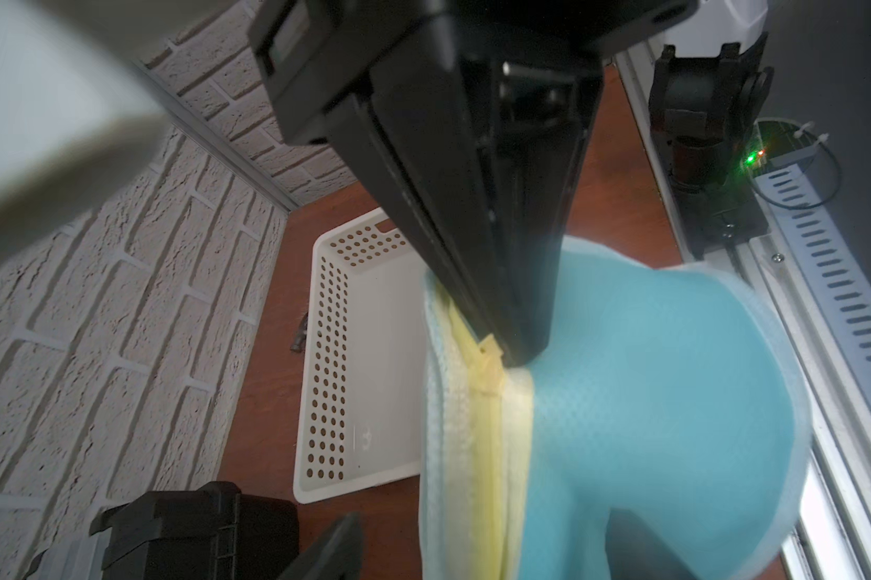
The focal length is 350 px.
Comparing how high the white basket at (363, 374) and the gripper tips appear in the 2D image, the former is higher.
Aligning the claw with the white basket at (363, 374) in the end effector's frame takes 17.7 cm to the left and 20.1 cm down.
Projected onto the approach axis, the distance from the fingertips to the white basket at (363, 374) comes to 36.1 cm.
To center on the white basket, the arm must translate left.
